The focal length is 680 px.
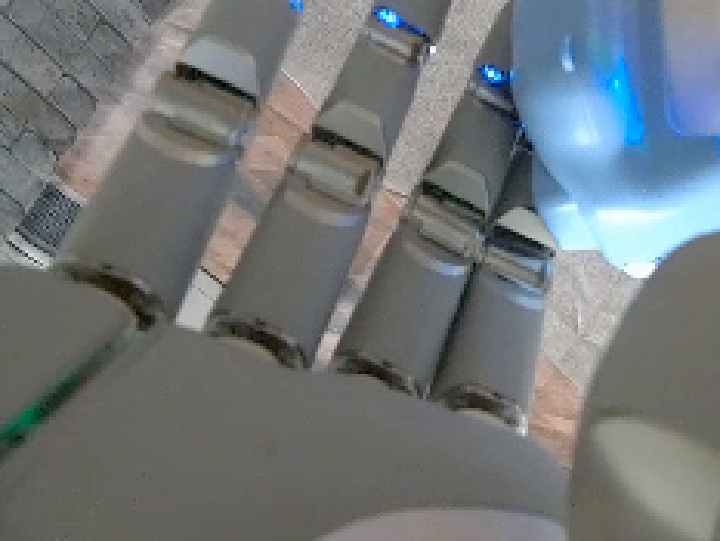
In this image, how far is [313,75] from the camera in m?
0.567

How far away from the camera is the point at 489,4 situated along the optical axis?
56.6cm

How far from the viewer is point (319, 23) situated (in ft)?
1.825

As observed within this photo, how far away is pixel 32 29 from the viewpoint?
54.7cm
